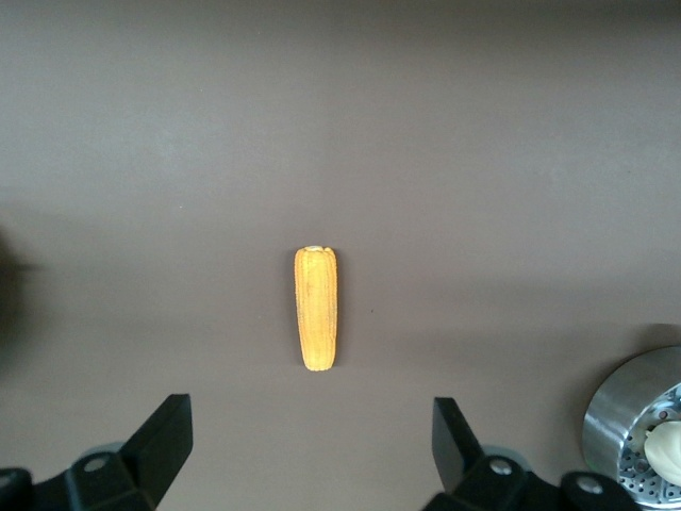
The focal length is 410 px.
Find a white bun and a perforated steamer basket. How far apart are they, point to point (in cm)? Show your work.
White bun: at (664, 447), depth ≈ 51.2 cm
Perforated steamer basket: at (629, 410), depth ≈ 47.8 cm
Offset in the image plane ≈ 8.9 cm
Depth offset = 51.2 − 47.8 = 3.4 cm
Distance = √(offset in the image plane² + depth offset²) = √(8.9² + 3.4²) = 9.5 cm
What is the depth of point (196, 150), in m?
0.516
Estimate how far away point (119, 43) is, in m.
0.502
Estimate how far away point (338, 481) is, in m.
0.573
